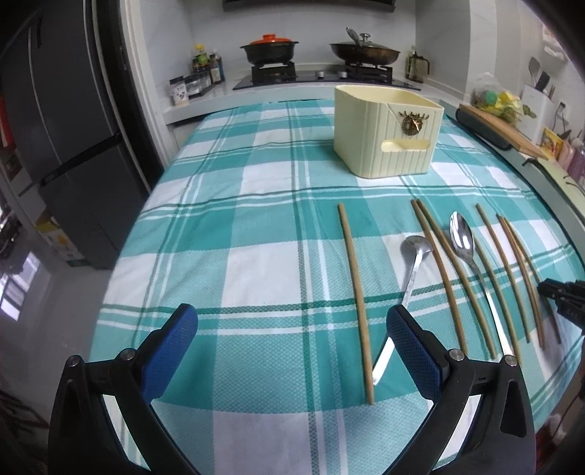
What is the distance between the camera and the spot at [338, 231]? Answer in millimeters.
Around 255 mm.
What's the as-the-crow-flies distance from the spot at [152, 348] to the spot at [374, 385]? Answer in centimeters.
It's about 16.0 cm.
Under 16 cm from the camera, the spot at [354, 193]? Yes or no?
No.
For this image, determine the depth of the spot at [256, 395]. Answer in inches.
Estimated at 5.8 in.
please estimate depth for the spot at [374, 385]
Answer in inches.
I'd say 5.7 in.
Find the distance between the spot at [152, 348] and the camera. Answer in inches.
2.7 in, roughly.
